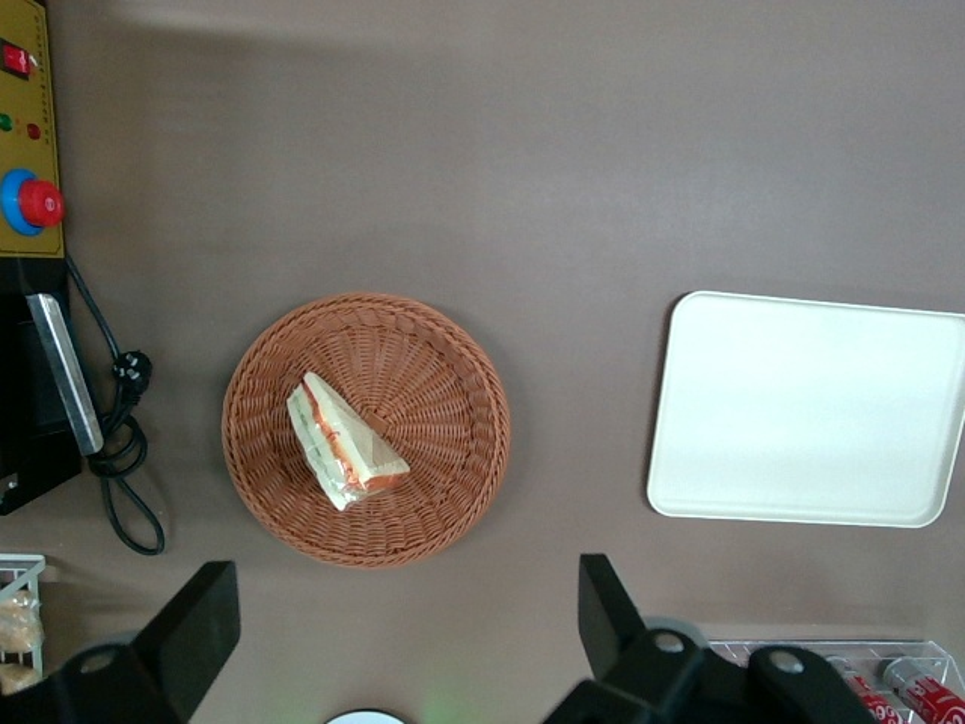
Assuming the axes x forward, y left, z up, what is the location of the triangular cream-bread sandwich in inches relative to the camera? [21.8, 5.4, -2.8]
